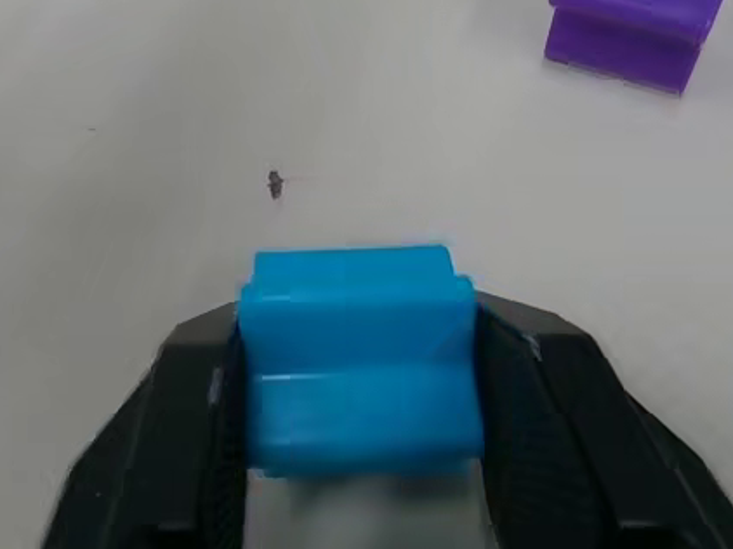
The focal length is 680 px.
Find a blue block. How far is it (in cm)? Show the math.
Pixel: (360, 362)
Edge pixels: (355, 249), (364, 473)
Apparent size = sqrt((364 - 355)^2 + (473 - 249)^2) = 224 px
Real size: about 2.9 cm
Depth = focal length * real size / apparent size = 680 * 2.9 / 224 = 8.8 cm
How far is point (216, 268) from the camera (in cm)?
12.4
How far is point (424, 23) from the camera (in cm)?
15.9
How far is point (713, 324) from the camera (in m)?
0.107
